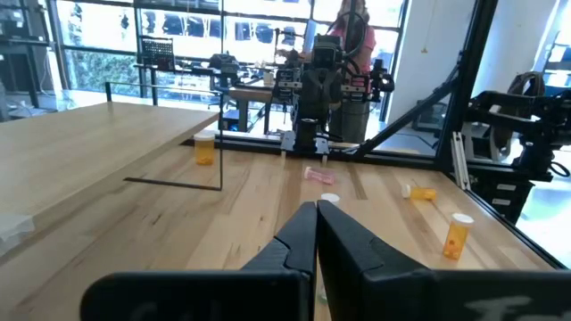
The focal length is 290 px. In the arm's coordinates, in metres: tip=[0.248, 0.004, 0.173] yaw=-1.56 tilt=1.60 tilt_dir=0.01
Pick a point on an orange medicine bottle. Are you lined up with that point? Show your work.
Orange medicine bottle: at (462, 222)
Spot straight below the gripper: below the image
Gap right in the image ≈ 0.234 m
Gap up in the image ≈ 0.240 m
Image right, in the arm's axes = (cos(yaw), sin(yaw)) = (cos(-1.56), sin(-1.56)) = (0.011, -1.000)
Image up, in the arm's axes = (-sin(yaw), cos(yaw)) = (1.000, 0.011)
Move = gap right × image right + gap up × image up = 0.234 × (0.011, -1.000) + 0.240 × (1.000, 0.011) = (0.243, -0.231) m
Goal = tip + move = (0.248, 0.004) + (0.243, -0.231) = (0.491, -0.227) m
Length of the move = √(0.243² + (-0.231)²) = 0.335 m
Lined up (within 0.02 m)? 0.335 ≥ 0.02, so no
